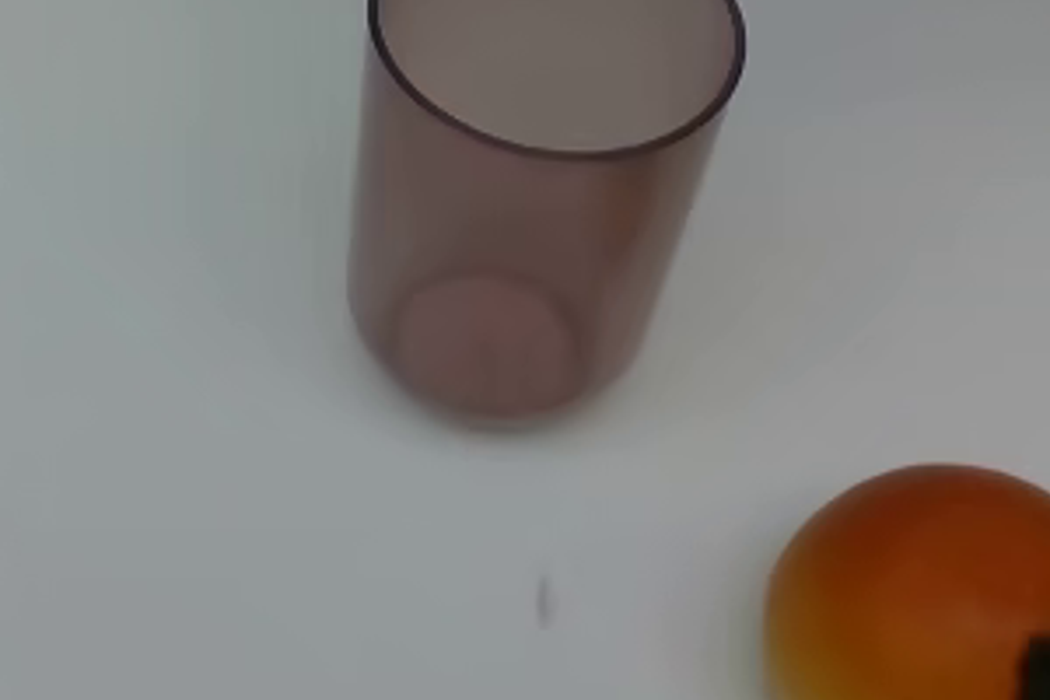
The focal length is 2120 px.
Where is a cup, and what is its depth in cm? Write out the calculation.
Position in the image: (551, 75)
Edge pixels: (362, 149), (701, 172)
Size in pixels = sqrt((701 - 362)^2 + (172 - 149)^2) = 340 px
Real size ≈ 6.4 cm
Depth = focal length * real size / size in pixels = 2120 * 6.4 / 340 = 39.9 cm
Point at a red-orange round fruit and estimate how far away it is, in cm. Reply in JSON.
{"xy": [911, 593], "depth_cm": 38.8}
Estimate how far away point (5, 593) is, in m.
0.43
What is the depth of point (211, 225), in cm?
49.2
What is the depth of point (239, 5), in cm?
54.0
